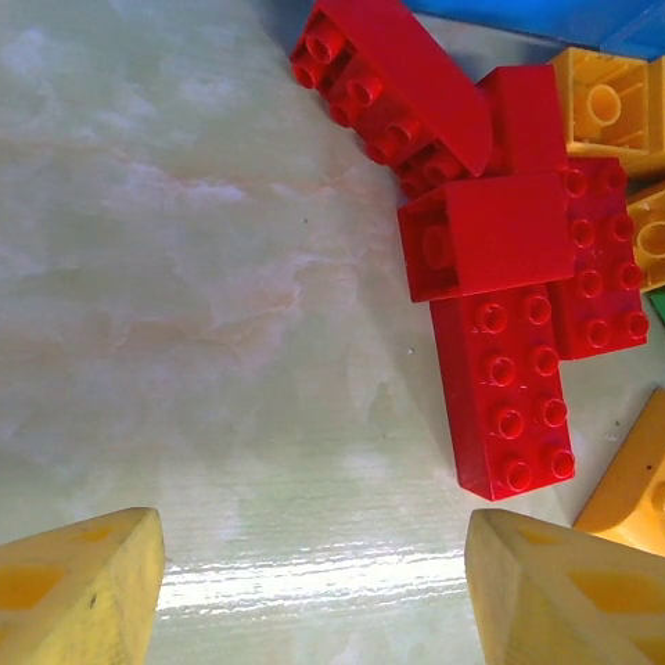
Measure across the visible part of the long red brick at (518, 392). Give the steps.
True size ≈ 3.6 cm
Edges: (446, 404), (561, 386)
Apparent size = sqrt((561 - 446)^2 + (404 - 386)^2) = 116 px
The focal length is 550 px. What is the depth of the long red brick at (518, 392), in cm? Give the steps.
Distance = focal length * true size / apparent size = 550 * 3.6 / 116 = 17.1 cm
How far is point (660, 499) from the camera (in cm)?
17.9
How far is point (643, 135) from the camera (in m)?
0.178
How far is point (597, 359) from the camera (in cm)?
19.9
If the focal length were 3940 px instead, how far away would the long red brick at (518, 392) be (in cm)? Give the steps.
Distance = focal length * true size / apparent size = 3940 * 3.6 / 116 = 122.3 cm
